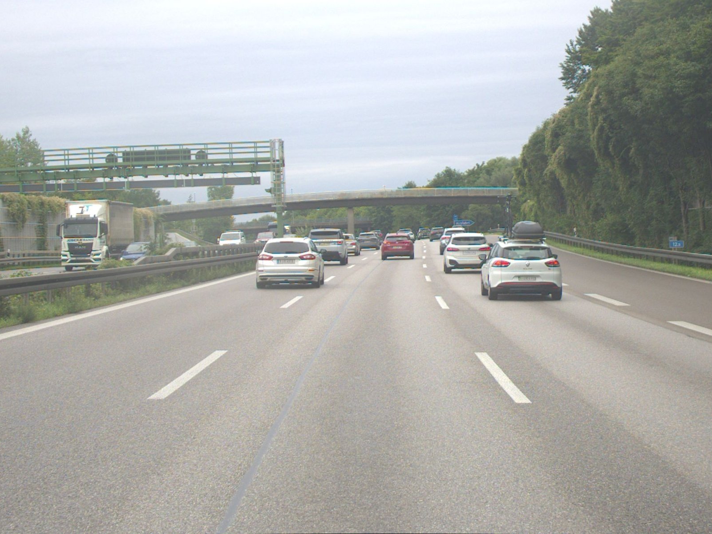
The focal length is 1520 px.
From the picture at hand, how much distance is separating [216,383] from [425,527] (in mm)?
8000

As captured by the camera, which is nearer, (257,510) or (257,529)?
(257,529)

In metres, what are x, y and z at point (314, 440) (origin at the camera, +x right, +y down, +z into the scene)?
(-0.31, 1.29, 11.43)

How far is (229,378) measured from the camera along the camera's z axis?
643 inches

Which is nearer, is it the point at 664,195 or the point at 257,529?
the point at 257,529

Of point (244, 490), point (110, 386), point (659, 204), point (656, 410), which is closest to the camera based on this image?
point (244, 490)

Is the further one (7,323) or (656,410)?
(7,323)

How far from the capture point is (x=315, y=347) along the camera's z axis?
20.8 metres

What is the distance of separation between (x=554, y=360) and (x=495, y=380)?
2.69 metres

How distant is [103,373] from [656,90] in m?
43.4

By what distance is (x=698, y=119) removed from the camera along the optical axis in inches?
2322

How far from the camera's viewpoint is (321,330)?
24.0m

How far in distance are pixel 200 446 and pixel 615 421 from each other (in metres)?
3.64

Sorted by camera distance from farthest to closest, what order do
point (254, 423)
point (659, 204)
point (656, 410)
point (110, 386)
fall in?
point (659, 204), point (110, 386), point (656, 410), point (254, 423)

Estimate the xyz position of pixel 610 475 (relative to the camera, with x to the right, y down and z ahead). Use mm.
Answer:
(1645, 1338, 9853)

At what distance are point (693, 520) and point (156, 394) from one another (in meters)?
7.03

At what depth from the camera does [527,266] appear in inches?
1346

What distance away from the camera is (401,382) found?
15899 mm

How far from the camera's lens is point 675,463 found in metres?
10.4

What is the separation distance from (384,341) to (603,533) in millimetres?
14025

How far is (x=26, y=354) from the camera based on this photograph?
19.2 m

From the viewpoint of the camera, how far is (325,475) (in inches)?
384

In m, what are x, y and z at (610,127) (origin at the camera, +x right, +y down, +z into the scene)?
(12.62, -6.87, 75.47)
